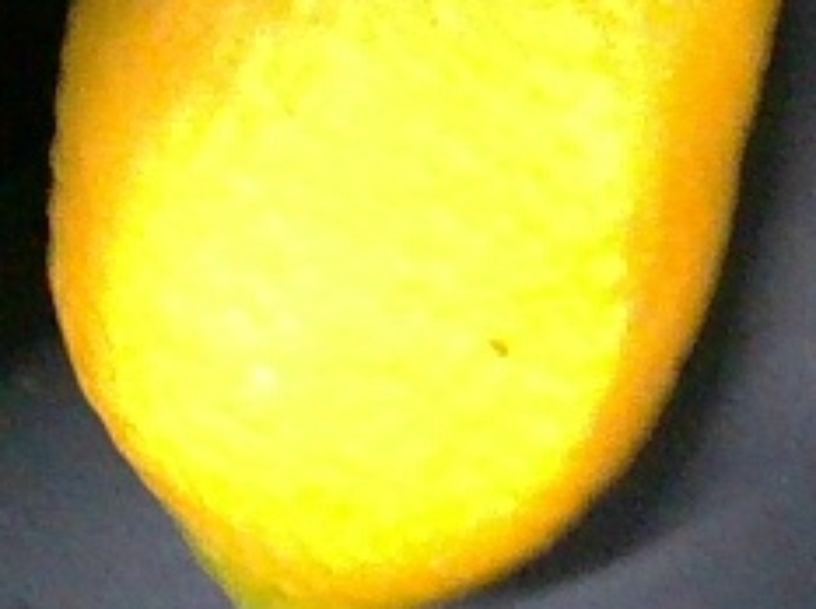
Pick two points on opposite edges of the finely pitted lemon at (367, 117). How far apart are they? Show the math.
True span ≈ 5.2 cm
Edges: (66, 49), (735, 200)
Span in the image = √((735 - 66)² + (200 - 49)²) = 686 px
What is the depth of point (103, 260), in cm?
10.2
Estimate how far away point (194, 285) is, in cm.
9.8
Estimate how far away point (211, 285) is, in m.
0.098
